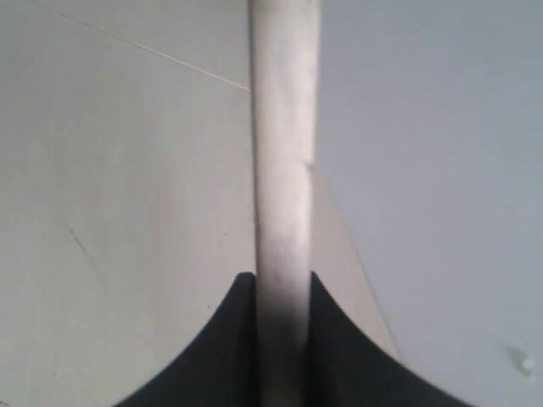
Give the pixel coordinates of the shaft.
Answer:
(283, 170)

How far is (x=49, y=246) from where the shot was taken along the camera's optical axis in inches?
13.99

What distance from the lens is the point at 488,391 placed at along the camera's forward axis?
0.389 m

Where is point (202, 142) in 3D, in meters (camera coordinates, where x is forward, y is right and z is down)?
(0.574, -0.094, -0.063)

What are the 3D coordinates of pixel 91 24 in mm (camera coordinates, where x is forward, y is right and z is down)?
(619, -263, -240)

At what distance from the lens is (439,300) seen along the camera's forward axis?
451mm

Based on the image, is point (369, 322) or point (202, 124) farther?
point (202, 124)

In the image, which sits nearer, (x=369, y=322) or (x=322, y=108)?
(x=369, y=322)

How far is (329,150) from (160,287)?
368 millimetres

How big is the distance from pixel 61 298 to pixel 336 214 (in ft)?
1.308

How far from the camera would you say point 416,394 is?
0.063 meters

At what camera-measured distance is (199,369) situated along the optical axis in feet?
0.237

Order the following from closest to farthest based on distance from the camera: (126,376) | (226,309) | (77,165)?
(226,309), (126,376), (77,165)

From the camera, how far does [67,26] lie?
58.2 centimetres

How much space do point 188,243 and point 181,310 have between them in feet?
0.257

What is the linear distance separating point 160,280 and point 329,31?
0.517m

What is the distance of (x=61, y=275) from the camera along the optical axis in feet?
1.127

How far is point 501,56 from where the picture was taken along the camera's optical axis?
1.446ft
